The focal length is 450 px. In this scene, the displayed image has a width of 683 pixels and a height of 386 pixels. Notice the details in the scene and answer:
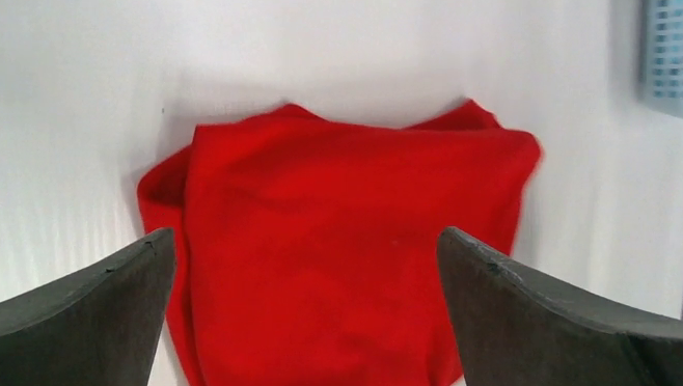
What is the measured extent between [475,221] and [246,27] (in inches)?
7.62

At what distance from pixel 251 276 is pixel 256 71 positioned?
0.112m

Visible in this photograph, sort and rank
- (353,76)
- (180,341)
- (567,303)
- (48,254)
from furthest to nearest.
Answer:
(353,76), (180,341), (48,254), (567,303)

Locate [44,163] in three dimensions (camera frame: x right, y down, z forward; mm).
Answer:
(-135, -13, 192)

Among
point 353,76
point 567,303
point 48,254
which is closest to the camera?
point 567,303

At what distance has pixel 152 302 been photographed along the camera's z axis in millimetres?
122

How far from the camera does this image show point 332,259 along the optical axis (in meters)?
0.263

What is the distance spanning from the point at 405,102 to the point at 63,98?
202mm

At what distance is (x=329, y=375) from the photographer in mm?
273

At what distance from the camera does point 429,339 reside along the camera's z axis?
314mm

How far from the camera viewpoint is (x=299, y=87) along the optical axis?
257 mm

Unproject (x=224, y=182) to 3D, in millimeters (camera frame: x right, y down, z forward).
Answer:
(-60, -6, 224)

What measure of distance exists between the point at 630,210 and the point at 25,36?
0.558 m

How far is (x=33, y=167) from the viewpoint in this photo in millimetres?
190

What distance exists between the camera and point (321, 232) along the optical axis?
0.257 meters

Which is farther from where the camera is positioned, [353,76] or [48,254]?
[353,76]

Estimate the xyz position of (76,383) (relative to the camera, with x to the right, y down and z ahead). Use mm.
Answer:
(-51, 37, 83)

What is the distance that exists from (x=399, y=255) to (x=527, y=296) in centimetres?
19.8

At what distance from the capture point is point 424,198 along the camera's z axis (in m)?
0.289

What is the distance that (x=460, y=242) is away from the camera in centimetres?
13.1

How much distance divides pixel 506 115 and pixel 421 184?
0.124 metres

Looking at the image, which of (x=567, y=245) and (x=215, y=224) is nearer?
(x=215, y=224)
